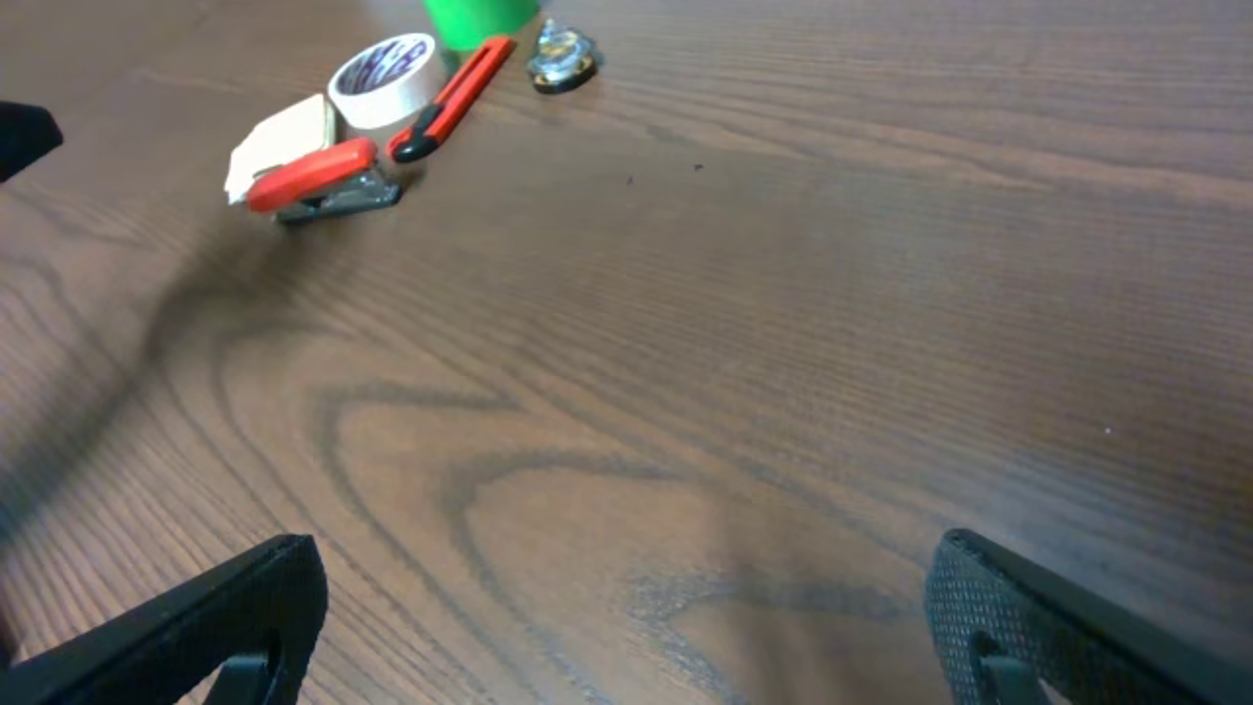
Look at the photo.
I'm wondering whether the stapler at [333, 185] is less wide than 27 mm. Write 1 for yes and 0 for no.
0

